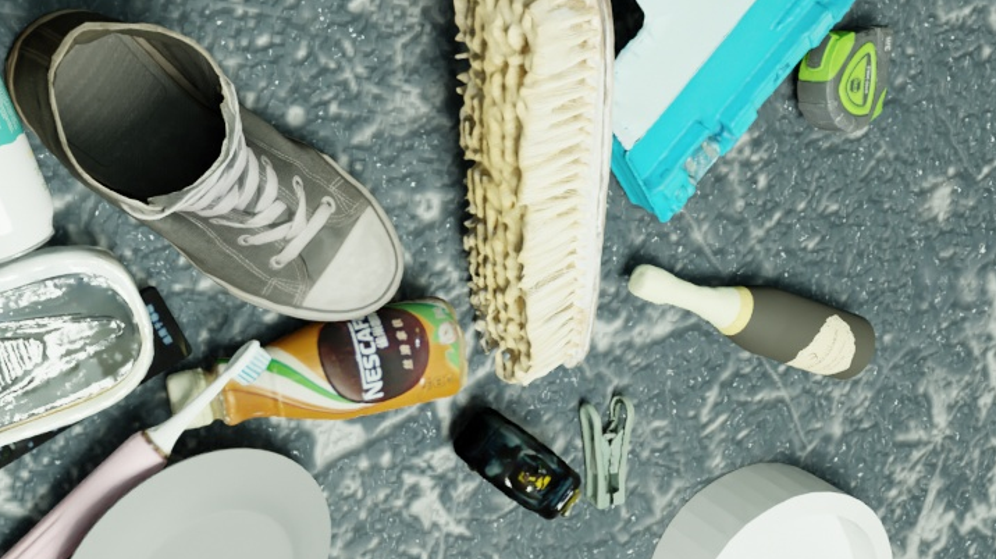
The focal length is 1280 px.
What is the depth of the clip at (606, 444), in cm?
83.0
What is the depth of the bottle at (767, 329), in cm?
81.9
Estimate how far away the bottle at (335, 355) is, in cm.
72.1
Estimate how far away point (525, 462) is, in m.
0.757
